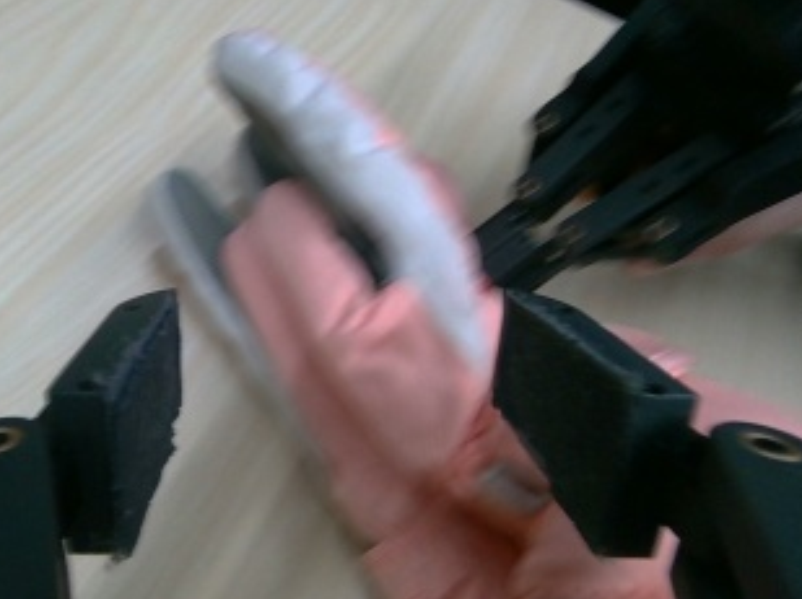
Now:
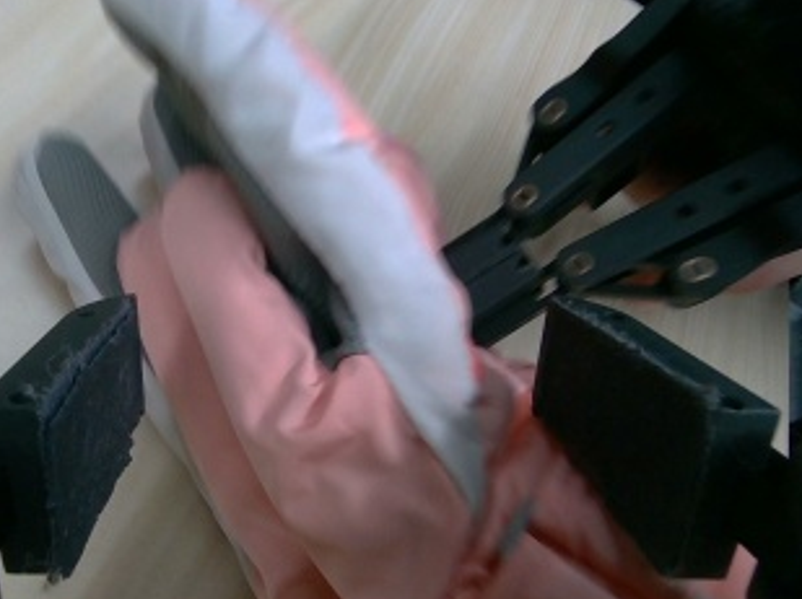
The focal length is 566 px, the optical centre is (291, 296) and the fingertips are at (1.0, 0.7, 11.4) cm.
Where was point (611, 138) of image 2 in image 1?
[591, 138]
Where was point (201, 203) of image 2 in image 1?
[282, 202]
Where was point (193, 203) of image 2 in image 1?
[280, 208]
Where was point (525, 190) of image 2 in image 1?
[531, 182]
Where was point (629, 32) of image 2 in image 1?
[599, 59]
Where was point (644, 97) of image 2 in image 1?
[615, 105]
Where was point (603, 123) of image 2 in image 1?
[586, 127]
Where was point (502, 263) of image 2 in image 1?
[511, 239]
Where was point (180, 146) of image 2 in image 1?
[265, 170]
